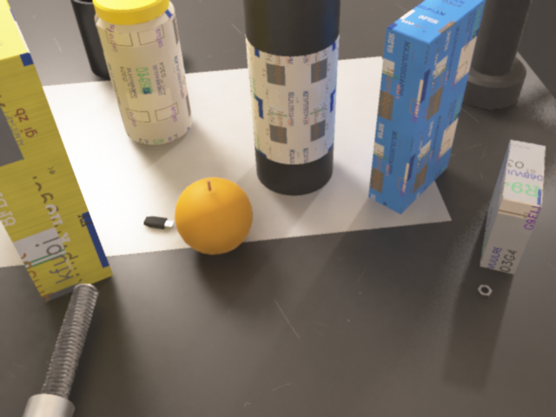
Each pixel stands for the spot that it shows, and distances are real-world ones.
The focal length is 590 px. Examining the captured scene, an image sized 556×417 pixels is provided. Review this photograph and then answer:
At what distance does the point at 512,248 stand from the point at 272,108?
8.83 inches

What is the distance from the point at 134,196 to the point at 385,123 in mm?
247

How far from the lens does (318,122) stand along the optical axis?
20.02 inches

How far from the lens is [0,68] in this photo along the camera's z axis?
0.348 meters

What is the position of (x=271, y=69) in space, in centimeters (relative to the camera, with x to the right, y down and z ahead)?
(-0.5, -11.0, 46.9)

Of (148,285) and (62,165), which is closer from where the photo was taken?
(62,165)

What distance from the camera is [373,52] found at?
2.412 ft

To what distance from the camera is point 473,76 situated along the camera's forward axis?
2.069 feet

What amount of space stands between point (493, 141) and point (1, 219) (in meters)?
0.464

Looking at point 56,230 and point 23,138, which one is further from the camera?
point 56,230

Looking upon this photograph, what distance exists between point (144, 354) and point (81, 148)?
26.6cm

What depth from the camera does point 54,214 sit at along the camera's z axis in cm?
43.4

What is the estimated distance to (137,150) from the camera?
2.026ft

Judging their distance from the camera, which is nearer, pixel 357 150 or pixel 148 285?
pixel 148 285

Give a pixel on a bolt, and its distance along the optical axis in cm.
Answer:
(65, 357), 42.4 cm

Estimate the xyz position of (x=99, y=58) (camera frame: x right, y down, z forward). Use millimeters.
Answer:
(-209, -175, 694)

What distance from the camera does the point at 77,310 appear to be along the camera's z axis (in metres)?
0.453

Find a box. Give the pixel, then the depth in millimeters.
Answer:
[513,206], 442 millimeters

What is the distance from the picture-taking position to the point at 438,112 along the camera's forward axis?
493 millimetres
